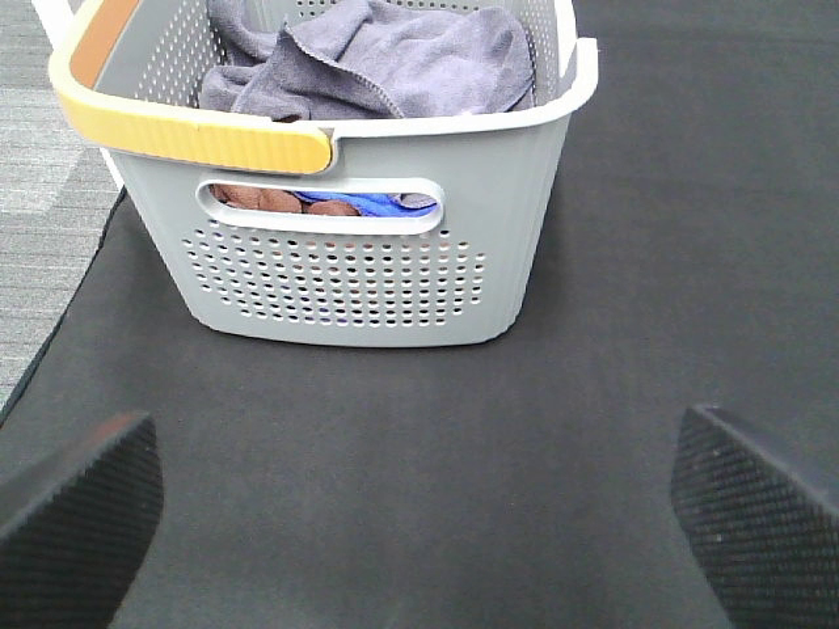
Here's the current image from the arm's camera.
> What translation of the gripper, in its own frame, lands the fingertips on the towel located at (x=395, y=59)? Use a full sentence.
I can touch the towel located at (x=395, y=59) with my fingertips by moving 1.1 cm to the left, 5.8 cm up and 44.1 cm forward.
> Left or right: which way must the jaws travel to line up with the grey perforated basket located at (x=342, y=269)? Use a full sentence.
From the hand's current position, the grey perforated basket located at (x=342, y=269) is to the left.
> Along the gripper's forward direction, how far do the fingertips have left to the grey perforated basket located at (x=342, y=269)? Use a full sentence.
Only counting the approach direction, the grey perforated basket located at (x=342, y=269) is forward of the fingertip plane by 23.6 cm.
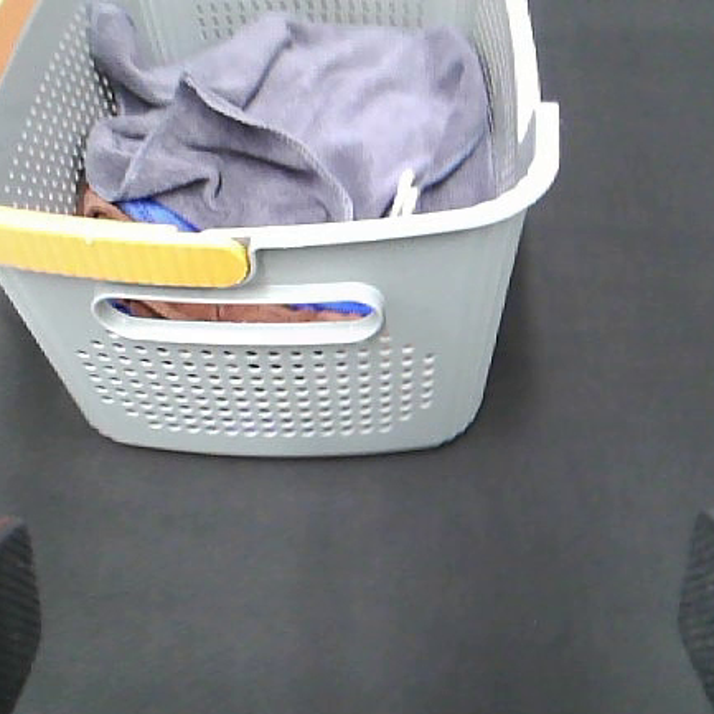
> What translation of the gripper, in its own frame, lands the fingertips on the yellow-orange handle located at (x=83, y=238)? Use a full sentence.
I can touch the yellow-orange handle located at (x=83, y=238) with my fingertips by moving 9.8 cm to the left, 0.8 cm up and 19.4 cm forward.
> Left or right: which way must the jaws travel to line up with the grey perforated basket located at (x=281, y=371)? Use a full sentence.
From the hand's current position, the grey perforated basket located at (x=281, y=371) is to the left.
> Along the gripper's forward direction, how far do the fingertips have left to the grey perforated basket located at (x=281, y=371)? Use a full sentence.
Only counting the approach direction, the grey perforated basket located at (x=281, y=371) is forward of the fingertip plane by 24.9 cm.
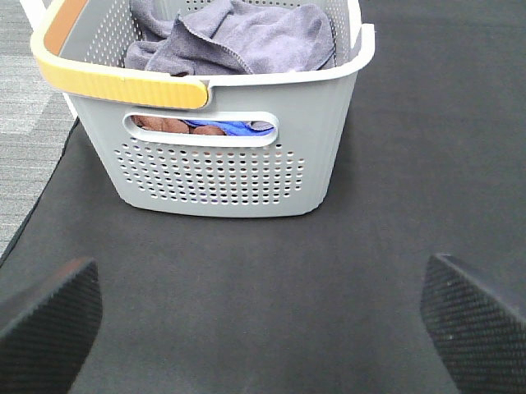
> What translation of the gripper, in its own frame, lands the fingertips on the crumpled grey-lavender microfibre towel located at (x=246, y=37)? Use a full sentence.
I can touch the crumpled grey-lavender microfibre towel located at (x=246, y=37) with my fingertips by moving 1.2 cm to the left, 5.8 cm up and 44.0 cm forward.
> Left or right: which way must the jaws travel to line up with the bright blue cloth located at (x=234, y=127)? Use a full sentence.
From the hand's current position, the bright blue cloth located at (x=234, y=127) is to the left.
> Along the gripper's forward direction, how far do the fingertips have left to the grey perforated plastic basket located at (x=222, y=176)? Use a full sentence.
Only counting the approach direction, the grey perforated plastic basket located at (x=222, y=176) is forward of the fingertip plane by 24.2 cm.
